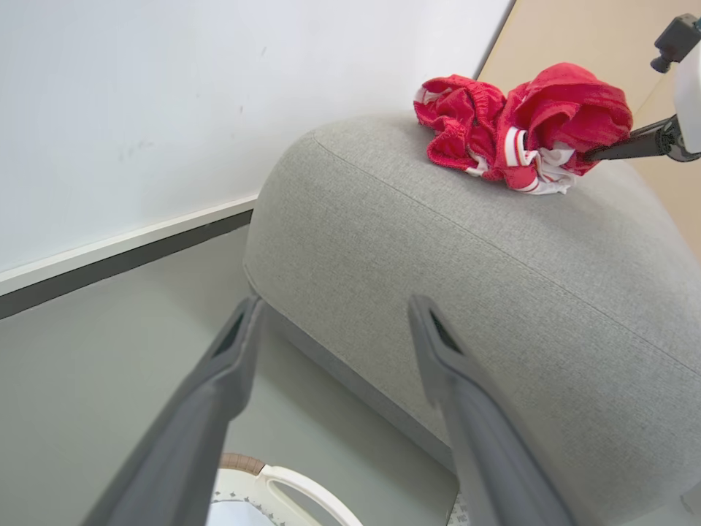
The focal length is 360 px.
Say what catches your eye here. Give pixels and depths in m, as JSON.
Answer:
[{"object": "big grey seat", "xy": [518, 292], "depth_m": 0.334}, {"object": "red clothing", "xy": [518, 124], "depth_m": 0.376}, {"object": "dark baseboard", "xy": [44, 292], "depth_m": 0.460}]

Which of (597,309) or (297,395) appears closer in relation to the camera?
(597,309)

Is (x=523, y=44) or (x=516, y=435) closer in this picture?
(x=516, y=435)

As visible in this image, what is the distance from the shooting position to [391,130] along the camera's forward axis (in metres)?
0.44

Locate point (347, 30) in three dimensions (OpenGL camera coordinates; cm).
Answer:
(-0.6, 45.0, -69.8)

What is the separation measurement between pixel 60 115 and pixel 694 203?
1.76m

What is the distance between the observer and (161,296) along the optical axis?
556 millimetres

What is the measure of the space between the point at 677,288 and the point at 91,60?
65.8 centimetres

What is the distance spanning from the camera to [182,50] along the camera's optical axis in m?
0.46

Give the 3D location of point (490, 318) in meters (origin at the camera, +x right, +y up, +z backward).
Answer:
(0.132, -0.053, -0.340)

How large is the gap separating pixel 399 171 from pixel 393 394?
256 mm

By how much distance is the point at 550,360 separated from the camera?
1.064 ft

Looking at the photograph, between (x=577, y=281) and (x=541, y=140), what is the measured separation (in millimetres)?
149

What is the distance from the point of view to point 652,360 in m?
0.31

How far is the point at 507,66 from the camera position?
1323 mm

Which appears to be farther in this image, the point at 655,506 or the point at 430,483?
the point at 430,483

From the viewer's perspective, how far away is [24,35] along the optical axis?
311 millimetres

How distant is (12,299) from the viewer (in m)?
0.43
